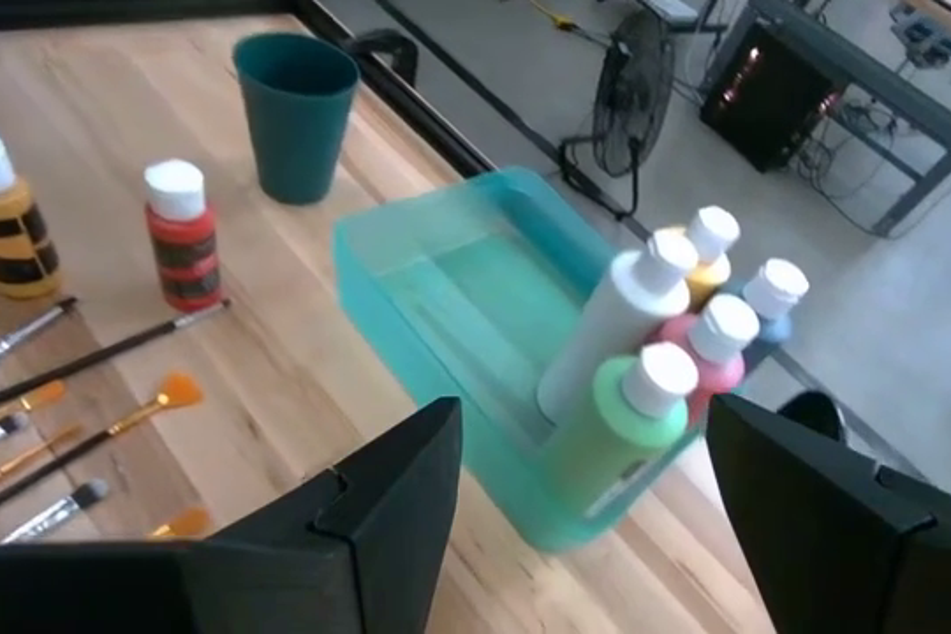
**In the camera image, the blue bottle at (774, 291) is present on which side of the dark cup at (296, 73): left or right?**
right

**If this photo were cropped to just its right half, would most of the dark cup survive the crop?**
no

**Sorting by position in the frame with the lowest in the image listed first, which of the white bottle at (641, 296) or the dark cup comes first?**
the white bottle

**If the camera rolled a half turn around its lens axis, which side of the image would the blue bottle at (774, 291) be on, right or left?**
left

